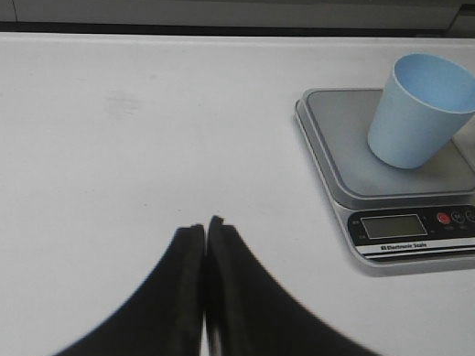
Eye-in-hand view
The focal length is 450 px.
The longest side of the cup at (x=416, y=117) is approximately 100 millimeters.
